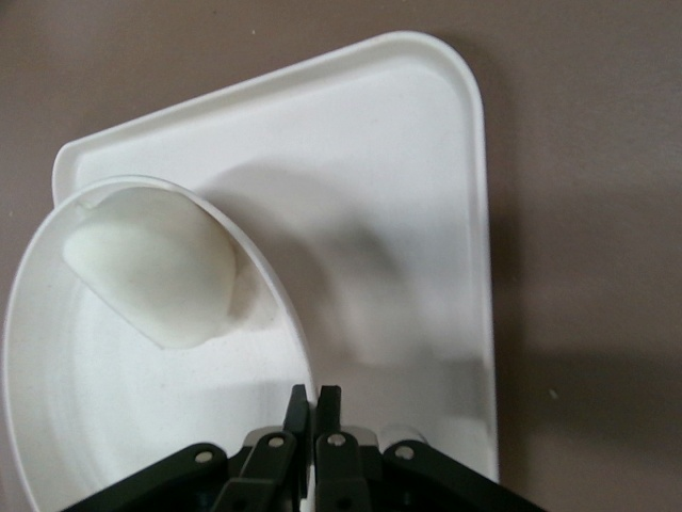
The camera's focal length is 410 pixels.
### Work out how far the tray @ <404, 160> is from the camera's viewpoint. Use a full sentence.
Judging by eye, the tray @ <404, 160> is 6.4 in from the camera.

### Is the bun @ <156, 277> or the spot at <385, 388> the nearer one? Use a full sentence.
Between the spot at <385, 388> and the bun @ <156, 277>, the nearer to the camera turns out to be the bun @ <156, 277>.

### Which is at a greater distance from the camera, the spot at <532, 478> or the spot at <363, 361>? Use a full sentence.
Depth comparison of the spot at <532, 478> and the spot at <363, 361>: the farther is the spot at <363, 361>.

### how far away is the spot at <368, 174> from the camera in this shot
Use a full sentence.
Relative to the camera, the spot at <368, 174> sits at a depth of 6.8 in.

